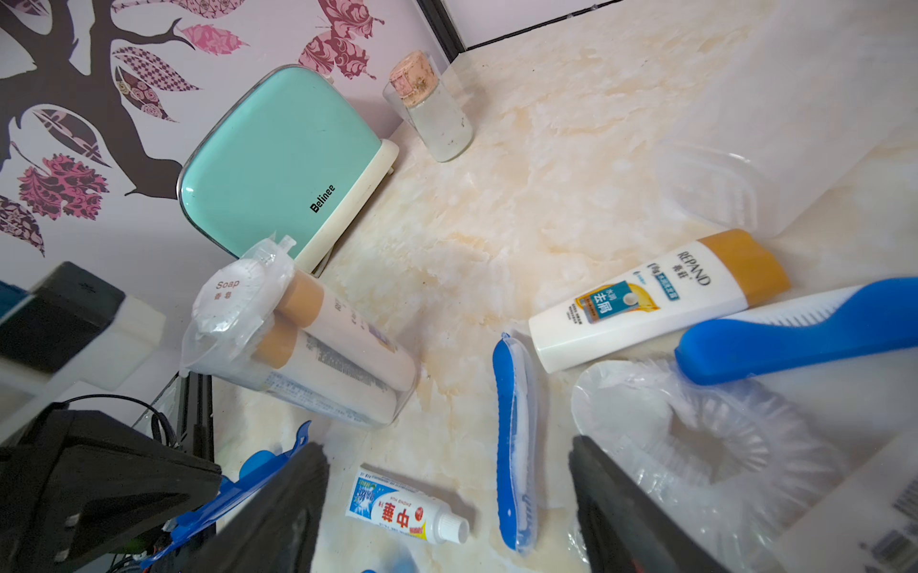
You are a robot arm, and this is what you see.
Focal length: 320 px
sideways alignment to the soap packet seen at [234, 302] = left 114 millimetres
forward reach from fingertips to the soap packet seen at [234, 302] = 82 millimetres
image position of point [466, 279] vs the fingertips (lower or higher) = higher
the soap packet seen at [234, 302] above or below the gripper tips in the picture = above
